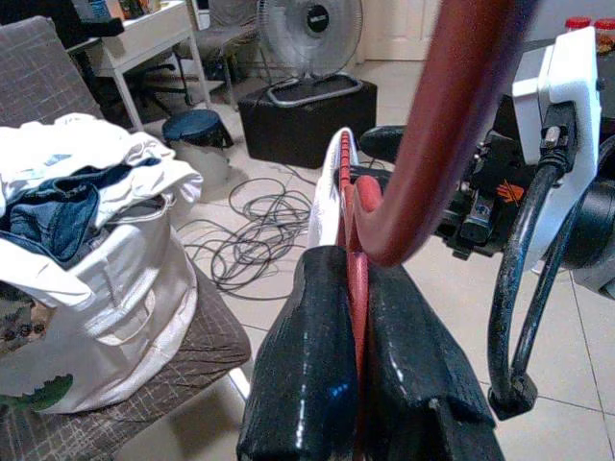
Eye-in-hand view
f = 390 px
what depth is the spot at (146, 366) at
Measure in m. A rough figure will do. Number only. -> 0.63
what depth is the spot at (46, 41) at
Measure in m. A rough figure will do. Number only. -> 0.73
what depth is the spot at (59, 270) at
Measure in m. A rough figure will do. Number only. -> 0.44
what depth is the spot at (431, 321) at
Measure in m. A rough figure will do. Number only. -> 0.07
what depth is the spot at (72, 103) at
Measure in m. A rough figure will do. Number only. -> 0.77
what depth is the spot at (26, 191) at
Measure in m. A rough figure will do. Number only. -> 0.49
